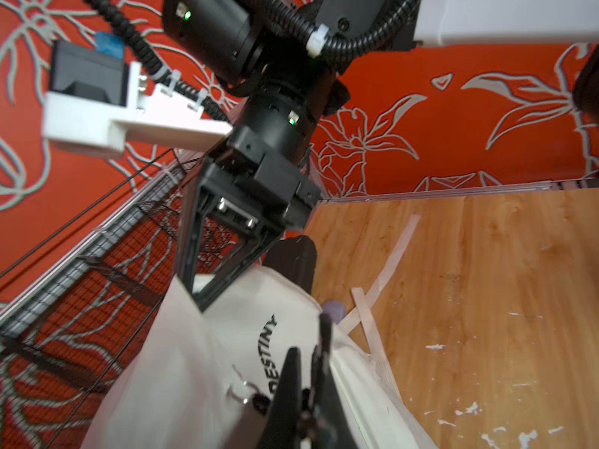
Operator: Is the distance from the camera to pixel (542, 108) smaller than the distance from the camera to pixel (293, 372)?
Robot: no
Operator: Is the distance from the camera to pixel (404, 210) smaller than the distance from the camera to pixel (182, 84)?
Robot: no
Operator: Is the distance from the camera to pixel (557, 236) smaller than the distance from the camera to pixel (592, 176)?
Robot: yes
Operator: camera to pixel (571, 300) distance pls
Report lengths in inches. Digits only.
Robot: 15.7
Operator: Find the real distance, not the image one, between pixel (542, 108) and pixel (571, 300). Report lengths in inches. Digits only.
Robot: 14.7
